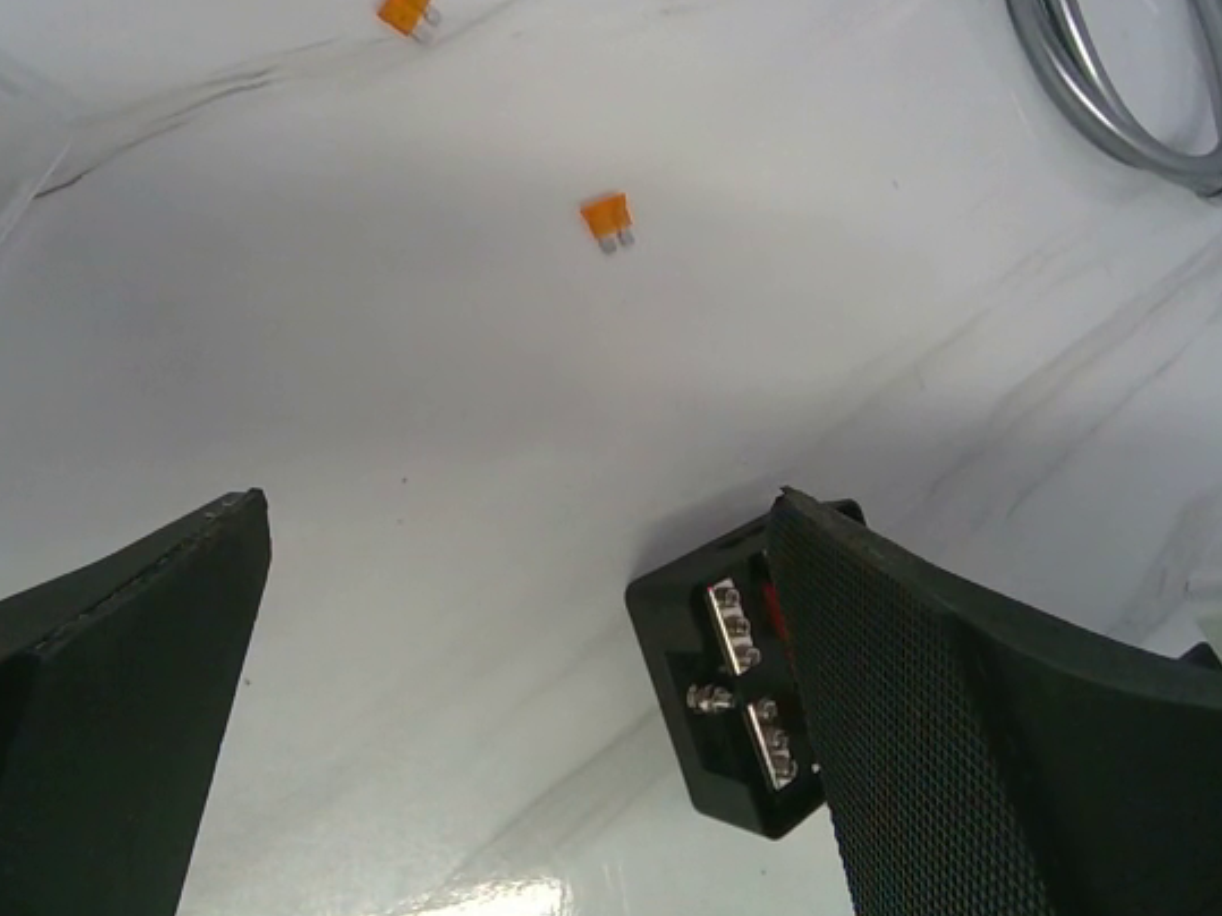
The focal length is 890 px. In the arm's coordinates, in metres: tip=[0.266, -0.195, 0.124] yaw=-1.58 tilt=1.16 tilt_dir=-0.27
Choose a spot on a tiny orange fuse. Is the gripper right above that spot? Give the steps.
Tiny orange fuse: pixel (409, 12)
Going straight down, the gripper lands at: (285, 534)
Gap right in the image ~ 0.031 m
Gap up in the image ~ 0.171 m
Image right, in the arm's axes = (cos(yaw), sin(yaw)) = (cos(-1.58), sin(-1.58)) = (-0.009, -1.000)
Image up, in the arm's axes = (-sin(yaw), cos(yaw)) = (1.000, -0.009)
Move = gap right * image right + gap up * image up = 0.031 * (-0.009, -1.000) + 0.171 * (1.000, -0.009) = (0.171, -0.033) m
New position = tip + move = (0.266, -0.195) + (0.171, -0.033) = (0.437, -0.228) m
Length of the move = sqrt(0.171**2 + (-0.033)**2) = 0.174 m
Lined up (within 0.02 m)? 0.174 >= 0.02, so no
